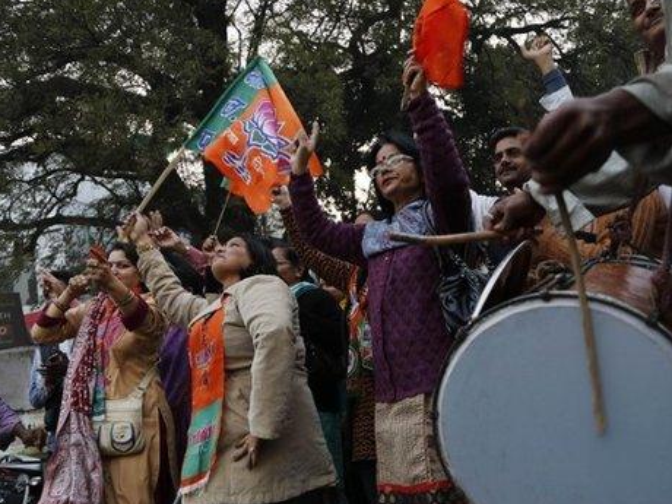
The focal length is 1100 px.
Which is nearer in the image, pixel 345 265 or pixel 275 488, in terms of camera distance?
pixel 275 488

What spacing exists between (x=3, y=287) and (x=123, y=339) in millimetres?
10839

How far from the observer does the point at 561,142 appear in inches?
59.1

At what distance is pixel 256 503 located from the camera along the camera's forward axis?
4368 mm

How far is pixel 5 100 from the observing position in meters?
13.3

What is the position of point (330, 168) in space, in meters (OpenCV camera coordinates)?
(-0.06, -1.06, 14.07)

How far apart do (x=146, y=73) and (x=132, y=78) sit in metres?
0.39

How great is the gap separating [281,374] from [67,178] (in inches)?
472

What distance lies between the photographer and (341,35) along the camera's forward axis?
14791mm

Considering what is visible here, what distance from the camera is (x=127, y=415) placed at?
532 centimetres

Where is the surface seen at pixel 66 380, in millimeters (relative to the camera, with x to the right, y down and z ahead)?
(-1314, 627, 5445)

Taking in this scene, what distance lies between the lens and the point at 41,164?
596 inches

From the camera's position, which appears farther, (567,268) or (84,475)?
(84,475)

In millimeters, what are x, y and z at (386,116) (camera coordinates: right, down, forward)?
(727, -1958, 15890)

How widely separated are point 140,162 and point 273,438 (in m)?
9.45

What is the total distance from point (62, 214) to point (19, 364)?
4830 millimetres

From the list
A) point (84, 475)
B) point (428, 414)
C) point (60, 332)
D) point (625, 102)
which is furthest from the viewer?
point (60, 332)

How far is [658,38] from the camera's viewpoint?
2669mm

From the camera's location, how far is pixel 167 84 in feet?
43.0

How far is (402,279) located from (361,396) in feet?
6.23

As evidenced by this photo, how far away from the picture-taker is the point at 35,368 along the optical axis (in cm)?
736

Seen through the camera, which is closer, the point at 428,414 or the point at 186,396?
the point at 428,414

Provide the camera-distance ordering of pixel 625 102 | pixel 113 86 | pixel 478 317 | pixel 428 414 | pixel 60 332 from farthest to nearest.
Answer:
pixel 113 86
pixel 60 332
pixel 428 414
pixel 478 317
pixel 625 102
